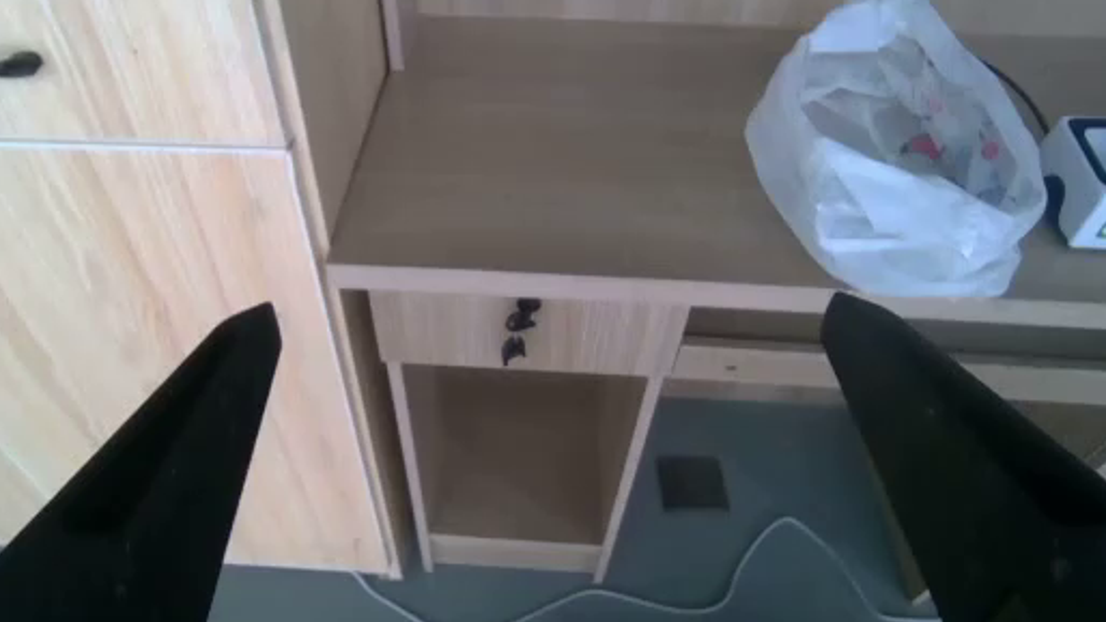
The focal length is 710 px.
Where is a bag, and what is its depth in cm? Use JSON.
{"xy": [928, 209], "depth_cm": 45.7}
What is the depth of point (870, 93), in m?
0.643
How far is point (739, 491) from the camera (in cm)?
104.6
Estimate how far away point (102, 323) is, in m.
0.585
